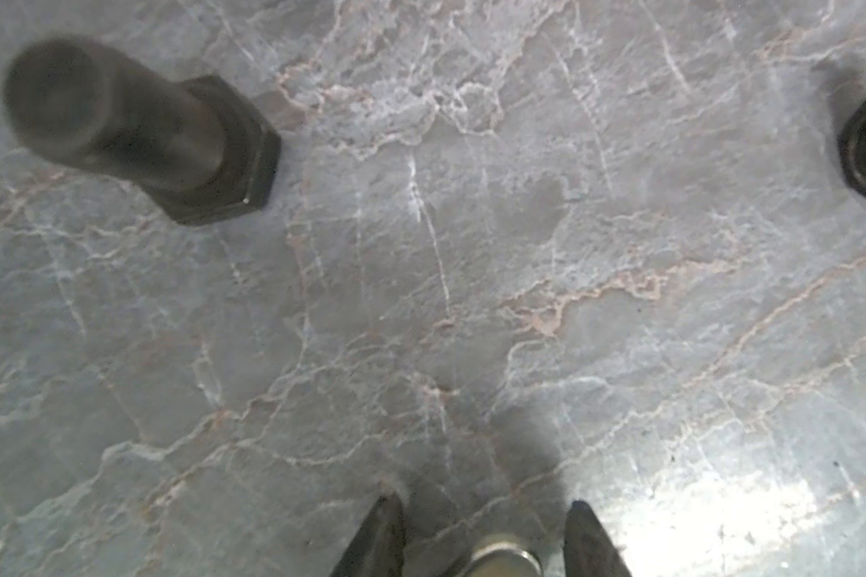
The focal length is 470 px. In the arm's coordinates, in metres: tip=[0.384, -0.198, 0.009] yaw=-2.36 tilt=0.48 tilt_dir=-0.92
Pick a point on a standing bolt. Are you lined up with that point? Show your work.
Standing bolt: at (138, 134)
Where the gripper would land: (474, 507)
Error right in the picture ≈ -0.046 m
Error up in the picture ≈ 0.066 m
Picture right, in the arm's axes = (cos(yaw), sin(yaw)) = (cos(-2.36), sin(-2.36)) = (-0.710, -0.704)
Picture up, in the arm's axes = (-sin(yaw), cos(yaw)) = (0.704, -0.710)
Move = error right · picture right + error up · picture up = -0.046 · (-0.710, -0.704) + 0.066 · (0.704, -0.710) = (0.079, -0.014) m
Target = tip + move = (0.384, -0.198) + (0.079, -0.014) = (0.463, -0.212) m
Length of the move = √(0.079² + (-0.014)²) = 0.080 m
Lined up (within 0.02 m)? 0.080 ≥ 0.02, so no
